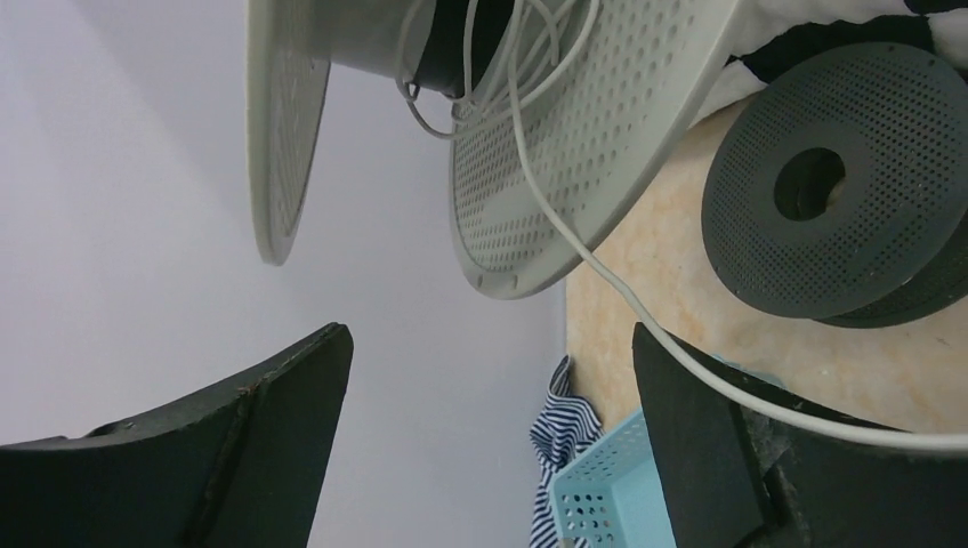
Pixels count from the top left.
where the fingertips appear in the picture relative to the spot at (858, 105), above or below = below
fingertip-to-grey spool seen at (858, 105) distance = 13.4 inches
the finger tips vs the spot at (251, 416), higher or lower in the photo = higher
